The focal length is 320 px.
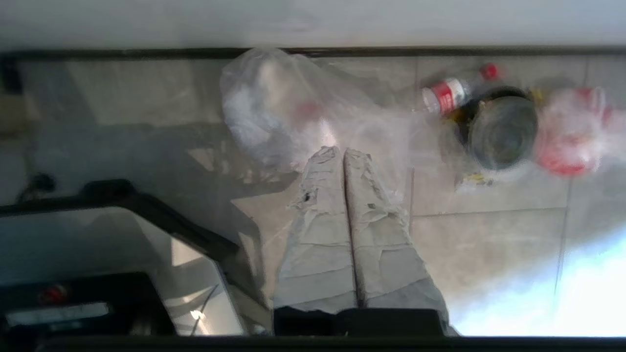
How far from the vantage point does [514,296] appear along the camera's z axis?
0.819 m

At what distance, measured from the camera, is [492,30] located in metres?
0.538

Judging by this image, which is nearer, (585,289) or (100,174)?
(100,174)

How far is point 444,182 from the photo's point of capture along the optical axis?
733 millimetres

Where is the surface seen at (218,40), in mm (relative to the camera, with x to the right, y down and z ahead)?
(-166, -243, 559)

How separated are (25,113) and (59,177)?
0.138 metres

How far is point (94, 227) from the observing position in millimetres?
451

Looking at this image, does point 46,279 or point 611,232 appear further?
point 611,232

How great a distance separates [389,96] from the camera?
681mm

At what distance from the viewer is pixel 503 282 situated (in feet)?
2.644

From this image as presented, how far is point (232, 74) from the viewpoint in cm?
59.0

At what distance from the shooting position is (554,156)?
28.74 inches

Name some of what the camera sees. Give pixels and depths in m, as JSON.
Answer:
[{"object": "red-and-white bag", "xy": [570, 142], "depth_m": 0.745}, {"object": "steel bin", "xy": [503, 129], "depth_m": 0.673}]

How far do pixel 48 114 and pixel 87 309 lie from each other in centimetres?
39.4

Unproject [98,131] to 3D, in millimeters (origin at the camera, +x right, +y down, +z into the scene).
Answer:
(-436, -94, 641)

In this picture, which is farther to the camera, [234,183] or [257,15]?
[234,183]

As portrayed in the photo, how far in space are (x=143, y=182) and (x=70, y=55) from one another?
276 millimetres

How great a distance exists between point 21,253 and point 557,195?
107.0cm
